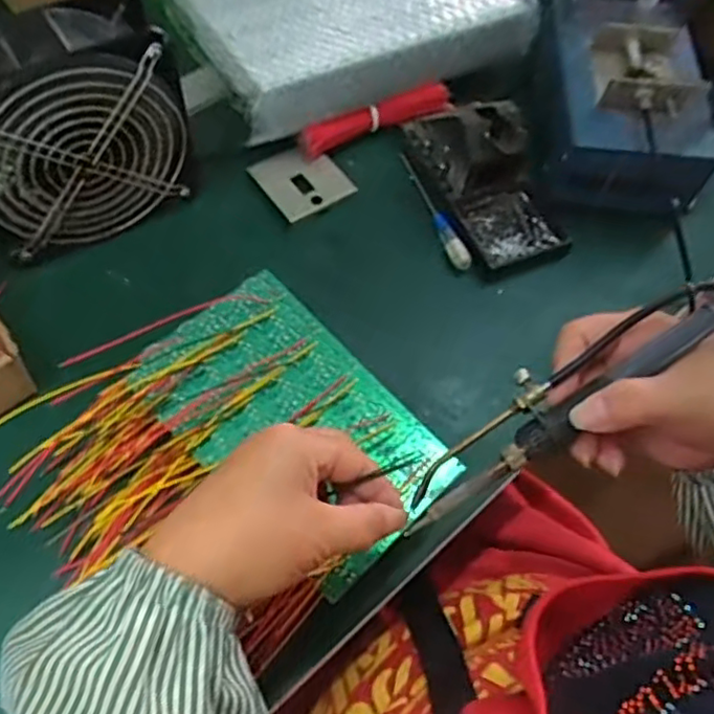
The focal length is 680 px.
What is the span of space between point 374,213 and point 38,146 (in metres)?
0.24

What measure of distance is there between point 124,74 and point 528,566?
44.4 cm

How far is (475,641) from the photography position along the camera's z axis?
404 mm

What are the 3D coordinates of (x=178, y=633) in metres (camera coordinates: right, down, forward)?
(-0.063, 0.098, 0.242)

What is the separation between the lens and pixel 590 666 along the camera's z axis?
28.2cm

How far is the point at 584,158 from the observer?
20.01 inches

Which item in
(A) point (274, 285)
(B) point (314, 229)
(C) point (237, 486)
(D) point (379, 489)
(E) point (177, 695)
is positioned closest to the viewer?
(E) point (177, 695)

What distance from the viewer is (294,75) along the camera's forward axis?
52.3 centimetres

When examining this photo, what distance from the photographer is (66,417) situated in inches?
17.24

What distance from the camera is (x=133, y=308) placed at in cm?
49.5

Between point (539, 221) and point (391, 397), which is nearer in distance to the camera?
point (391, 397)

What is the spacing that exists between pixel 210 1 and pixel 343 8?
0.12 metres

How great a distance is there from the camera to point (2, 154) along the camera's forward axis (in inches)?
16.18

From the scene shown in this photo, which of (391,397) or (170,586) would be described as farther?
(391,397)

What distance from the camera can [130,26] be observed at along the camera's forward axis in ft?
1.42

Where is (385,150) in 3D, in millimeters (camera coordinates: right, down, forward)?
(25, -178, 587)

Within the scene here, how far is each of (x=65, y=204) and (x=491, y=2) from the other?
0.38m

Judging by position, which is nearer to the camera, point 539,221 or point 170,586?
point 170,586

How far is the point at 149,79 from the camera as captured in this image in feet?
1.41

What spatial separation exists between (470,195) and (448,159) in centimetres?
3.3

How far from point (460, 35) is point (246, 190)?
0.736ft

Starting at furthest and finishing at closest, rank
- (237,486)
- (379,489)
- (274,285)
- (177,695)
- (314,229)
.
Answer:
1. (314,229)
2. (274,285)
3. (379,489)
4. (237,486)
5. (177,695)

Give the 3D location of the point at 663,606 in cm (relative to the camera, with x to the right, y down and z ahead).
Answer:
(13.4, 10.9, 29.7)
